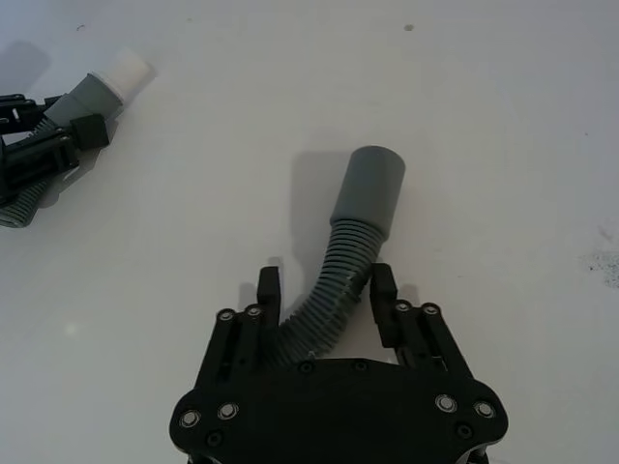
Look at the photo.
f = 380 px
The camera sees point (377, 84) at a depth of 0.212 meters.
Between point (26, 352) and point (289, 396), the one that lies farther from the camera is point (26, 352).
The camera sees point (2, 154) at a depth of 0.186 meters.
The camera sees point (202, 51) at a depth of 0.245 meters.
